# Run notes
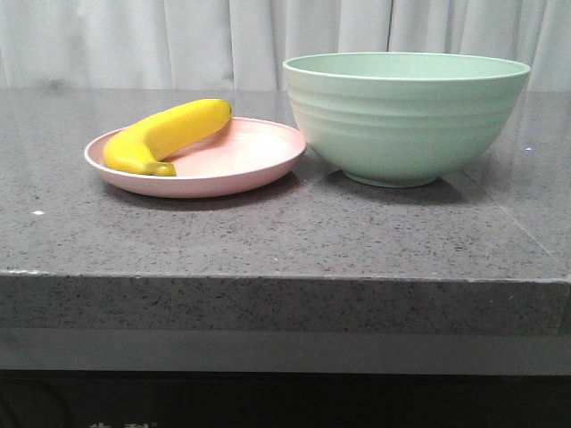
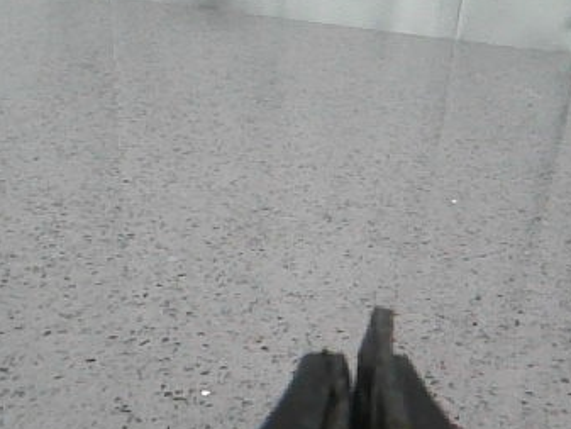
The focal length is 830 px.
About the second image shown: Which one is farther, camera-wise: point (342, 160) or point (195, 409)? Point (342, 160)
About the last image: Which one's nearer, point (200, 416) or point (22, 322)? Point (200, 416)
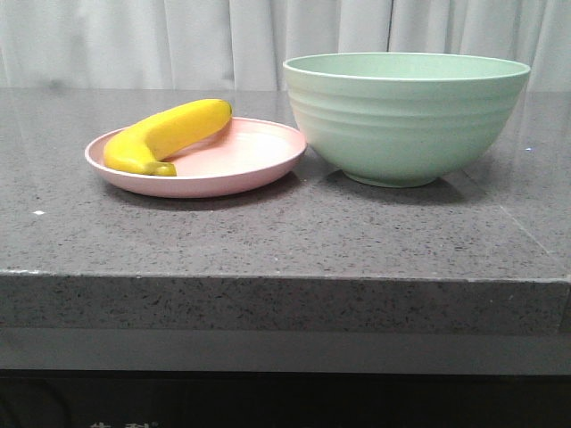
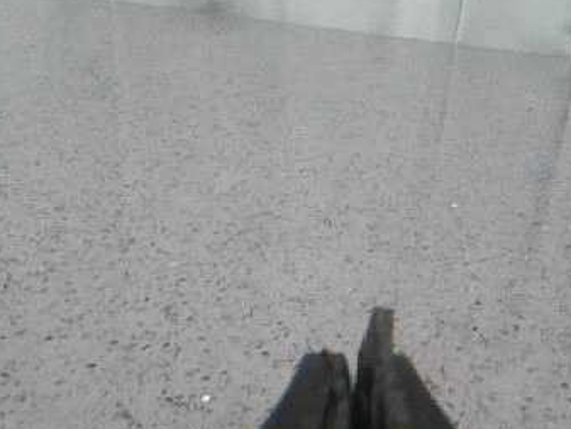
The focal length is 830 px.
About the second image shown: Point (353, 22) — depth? 78 centimeters
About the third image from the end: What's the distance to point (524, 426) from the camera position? 25 centimeters
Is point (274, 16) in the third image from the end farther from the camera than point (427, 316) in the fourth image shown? Yes
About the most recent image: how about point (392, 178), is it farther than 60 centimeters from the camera No
